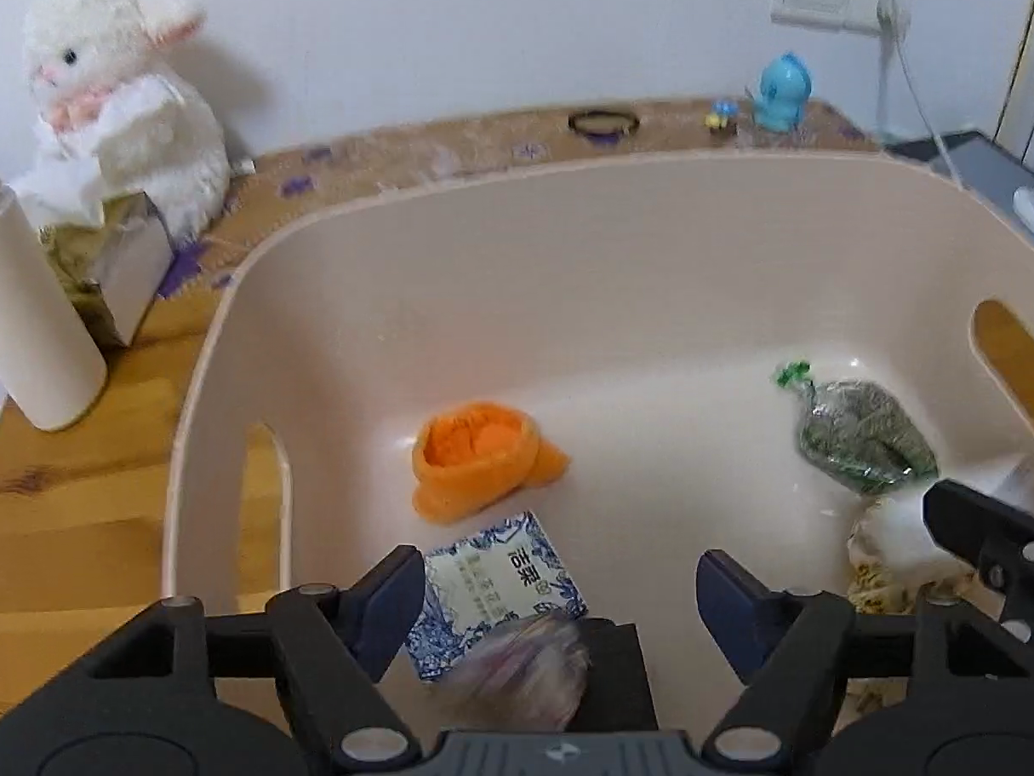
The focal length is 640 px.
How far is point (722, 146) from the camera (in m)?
0.483
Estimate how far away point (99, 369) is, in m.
0.306
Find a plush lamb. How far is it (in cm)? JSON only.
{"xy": [119, 125], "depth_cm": 31.3}
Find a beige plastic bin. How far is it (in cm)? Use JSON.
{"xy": [630, 302], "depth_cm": 26.8}
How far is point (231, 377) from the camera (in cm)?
16.9
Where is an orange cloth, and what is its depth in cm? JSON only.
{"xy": [474, 452], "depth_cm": 26.1}
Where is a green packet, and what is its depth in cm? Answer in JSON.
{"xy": [857, 433], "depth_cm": 25.9}
